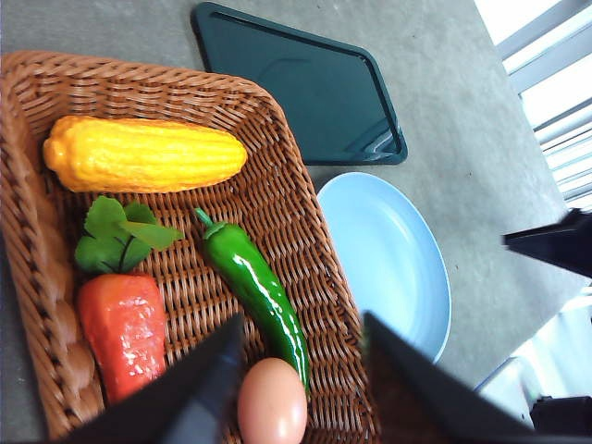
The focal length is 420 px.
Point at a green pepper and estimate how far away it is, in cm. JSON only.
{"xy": [254, 288], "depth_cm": 29.0}
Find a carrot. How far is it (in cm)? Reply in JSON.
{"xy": [122, 333], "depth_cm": 21.6}
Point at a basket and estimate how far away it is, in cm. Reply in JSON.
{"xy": [277, 190], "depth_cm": 32.9}
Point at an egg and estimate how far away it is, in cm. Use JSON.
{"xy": [272, 402], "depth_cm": 25.1}
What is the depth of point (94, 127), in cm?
23.2
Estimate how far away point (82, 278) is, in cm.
23.2
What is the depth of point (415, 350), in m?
0.100
